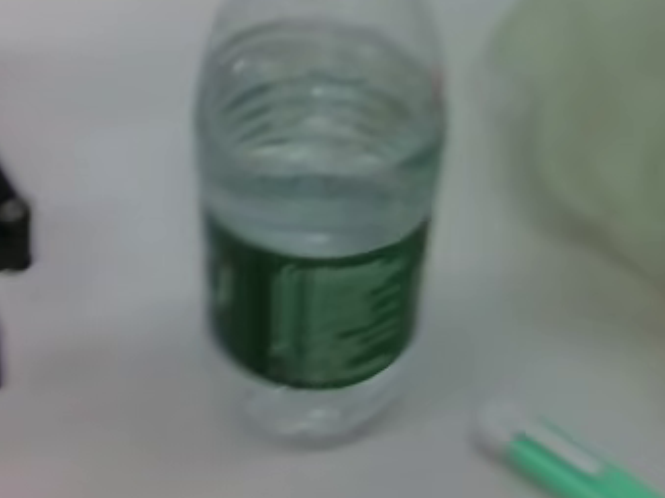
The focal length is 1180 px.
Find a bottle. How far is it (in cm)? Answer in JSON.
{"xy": [318, 114], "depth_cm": 26.2}
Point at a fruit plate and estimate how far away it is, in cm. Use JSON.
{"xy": [626, 59], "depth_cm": 46.6}
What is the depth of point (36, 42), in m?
0.442
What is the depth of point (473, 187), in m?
0.421
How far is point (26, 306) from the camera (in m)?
0.353
